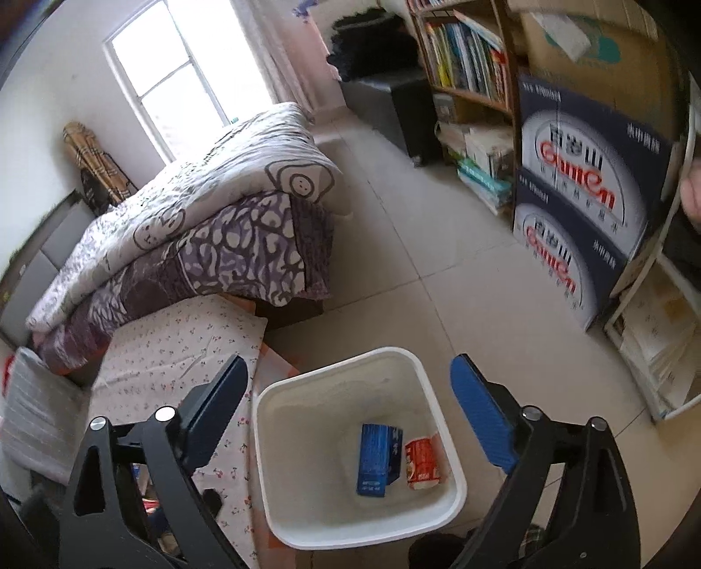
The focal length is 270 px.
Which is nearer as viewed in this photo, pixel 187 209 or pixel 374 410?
pixel 374 410

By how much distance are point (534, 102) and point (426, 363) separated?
61.6cm

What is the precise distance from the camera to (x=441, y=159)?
1.055 m

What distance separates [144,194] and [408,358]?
5.659 feet

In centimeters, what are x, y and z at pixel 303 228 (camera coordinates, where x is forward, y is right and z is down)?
(53.4, -9.6, -11.7)

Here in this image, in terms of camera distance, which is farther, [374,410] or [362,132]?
[362,132]

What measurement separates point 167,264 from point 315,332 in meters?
0.415

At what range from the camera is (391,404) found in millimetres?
433

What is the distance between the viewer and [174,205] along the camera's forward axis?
565mm

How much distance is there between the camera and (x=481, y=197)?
73.2cm

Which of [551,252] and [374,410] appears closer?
[374,410]

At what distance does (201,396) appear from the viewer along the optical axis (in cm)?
8.2

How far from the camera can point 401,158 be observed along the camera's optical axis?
1.182m

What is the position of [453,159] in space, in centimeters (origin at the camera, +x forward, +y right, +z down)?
(94.1, 40.9, -51.0)

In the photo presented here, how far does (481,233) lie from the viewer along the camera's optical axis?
73.9 cm

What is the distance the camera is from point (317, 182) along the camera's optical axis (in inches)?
21.83

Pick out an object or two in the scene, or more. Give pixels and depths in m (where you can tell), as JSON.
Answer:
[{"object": "red cup", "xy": [423, 464], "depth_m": 0.383}, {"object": "blue carton", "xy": [377, 455], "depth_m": 0.429}, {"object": "white rack", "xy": [637, 290]}]

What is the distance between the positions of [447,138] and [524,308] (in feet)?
2.218
